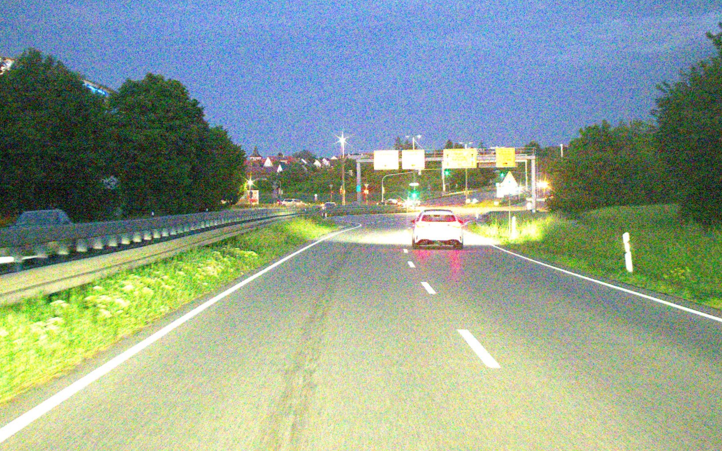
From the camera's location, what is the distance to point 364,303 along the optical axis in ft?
74.2

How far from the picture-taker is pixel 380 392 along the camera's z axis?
39.2 ft

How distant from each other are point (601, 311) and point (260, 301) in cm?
527

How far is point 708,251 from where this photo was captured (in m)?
35.6

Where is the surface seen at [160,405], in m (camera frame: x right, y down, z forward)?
(-1.50, 1.34, 11.01)

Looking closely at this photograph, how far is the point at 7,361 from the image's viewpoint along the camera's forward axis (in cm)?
1148

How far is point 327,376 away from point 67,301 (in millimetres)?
4491

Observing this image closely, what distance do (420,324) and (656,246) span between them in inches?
932

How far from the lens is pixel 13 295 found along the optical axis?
14121mm

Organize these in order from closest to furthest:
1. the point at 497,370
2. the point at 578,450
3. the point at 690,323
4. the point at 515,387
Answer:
the point at 578,450 → the point at 515,387 → the point at 497,370 → the point at 690,323

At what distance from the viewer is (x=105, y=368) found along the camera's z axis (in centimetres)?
1362

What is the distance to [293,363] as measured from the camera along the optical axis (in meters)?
14.2

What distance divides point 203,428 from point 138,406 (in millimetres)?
1144

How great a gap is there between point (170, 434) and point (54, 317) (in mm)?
4946

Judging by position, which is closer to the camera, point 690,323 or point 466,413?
point 466,413

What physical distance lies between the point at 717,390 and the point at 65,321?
6.06m

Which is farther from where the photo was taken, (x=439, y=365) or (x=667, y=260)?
(x=667, y=260)

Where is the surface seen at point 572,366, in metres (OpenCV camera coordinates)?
(2.01, 1.33, 13.97)

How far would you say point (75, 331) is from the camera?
1373cm

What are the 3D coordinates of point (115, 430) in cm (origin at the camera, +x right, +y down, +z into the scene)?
(-163, 135, 976)

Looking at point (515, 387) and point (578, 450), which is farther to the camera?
point (515, 387)

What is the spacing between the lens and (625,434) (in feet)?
32.2

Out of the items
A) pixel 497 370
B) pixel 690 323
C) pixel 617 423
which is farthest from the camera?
pixel 690 323
